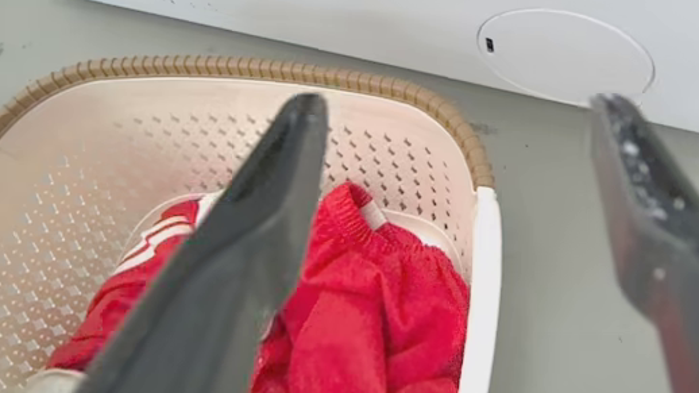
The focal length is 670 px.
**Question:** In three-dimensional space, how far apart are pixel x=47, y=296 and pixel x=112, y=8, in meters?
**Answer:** I'd say 0.308 meters.

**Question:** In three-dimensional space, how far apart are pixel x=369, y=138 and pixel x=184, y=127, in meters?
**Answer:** I'd say 0.129 meters.

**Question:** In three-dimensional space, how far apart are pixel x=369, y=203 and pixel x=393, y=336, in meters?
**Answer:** I'd say 0.110 meters.

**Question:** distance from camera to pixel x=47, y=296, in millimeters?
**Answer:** It's roughly 468 millimeters from the lens.

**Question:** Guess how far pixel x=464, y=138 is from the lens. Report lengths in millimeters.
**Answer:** Approximately 337 millimeters.

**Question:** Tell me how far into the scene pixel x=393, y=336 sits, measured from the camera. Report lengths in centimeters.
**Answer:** 39.5 centimeters from the camera.

